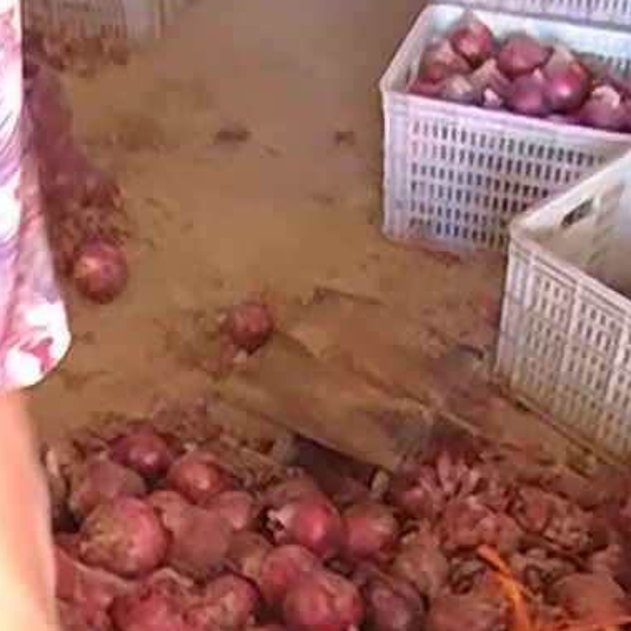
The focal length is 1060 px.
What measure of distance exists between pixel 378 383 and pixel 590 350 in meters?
0.300

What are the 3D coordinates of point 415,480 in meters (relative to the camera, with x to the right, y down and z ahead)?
(0.133, 0.220, 1.399)

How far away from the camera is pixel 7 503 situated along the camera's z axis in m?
0.364

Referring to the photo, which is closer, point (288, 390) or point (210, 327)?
point (288, 390)

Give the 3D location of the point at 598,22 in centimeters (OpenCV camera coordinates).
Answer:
(51.0, -52.3, 193.6)

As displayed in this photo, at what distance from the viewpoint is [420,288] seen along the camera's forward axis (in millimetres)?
1870

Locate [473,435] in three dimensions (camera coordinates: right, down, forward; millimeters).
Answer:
(234, 177, 1552)

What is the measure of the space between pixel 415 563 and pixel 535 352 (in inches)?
16.51

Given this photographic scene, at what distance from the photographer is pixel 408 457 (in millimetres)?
1392

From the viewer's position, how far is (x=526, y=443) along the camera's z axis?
1.585 metres

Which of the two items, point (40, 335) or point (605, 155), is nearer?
point (40, 335)

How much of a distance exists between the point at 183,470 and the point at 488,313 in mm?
570

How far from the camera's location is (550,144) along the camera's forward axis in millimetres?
1687

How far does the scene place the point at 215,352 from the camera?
1.720m

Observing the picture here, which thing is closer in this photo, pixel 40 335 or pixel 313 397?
pixel 40 335

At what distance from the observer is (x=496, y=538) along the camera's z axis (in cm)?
135.3

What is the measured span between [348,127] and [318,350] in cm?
89.4

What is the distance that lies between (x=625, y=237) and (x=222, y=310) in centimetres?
68.1

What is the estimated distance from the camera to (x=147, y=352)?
1.795 metres

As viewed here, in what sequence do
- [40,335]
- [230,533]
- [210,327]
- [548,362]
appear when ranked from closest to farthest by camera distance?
[40,335], [230,533], [548,362], [210,327]

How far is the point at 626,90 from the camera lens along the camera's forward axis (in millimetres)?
1868

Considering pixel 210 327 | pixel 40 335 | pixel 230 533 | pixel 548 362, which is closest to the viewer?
pixel 40 335

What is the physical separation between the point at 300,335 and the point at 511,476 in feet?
1.198
